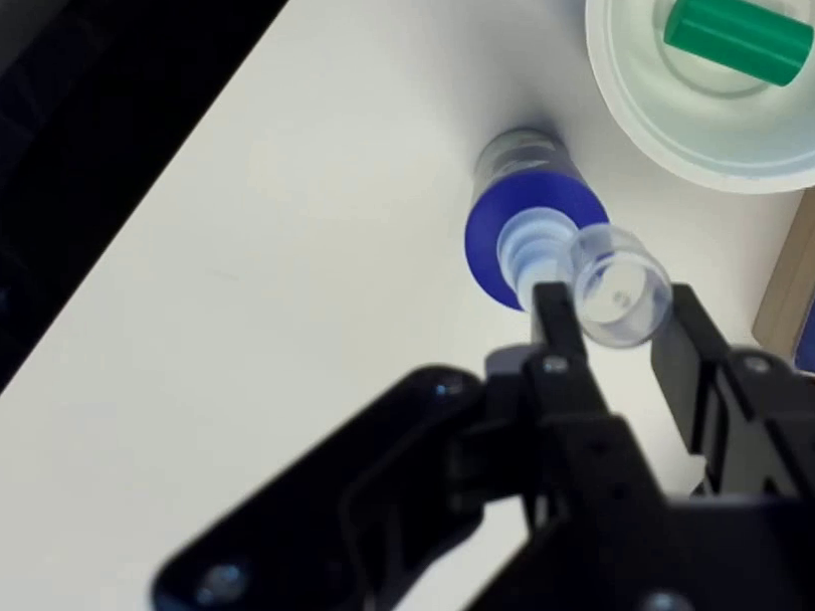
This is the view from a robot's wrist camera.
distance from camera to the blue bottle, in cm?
26.0
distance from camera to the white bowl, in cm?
31.8
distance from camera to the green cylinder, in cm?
33.8
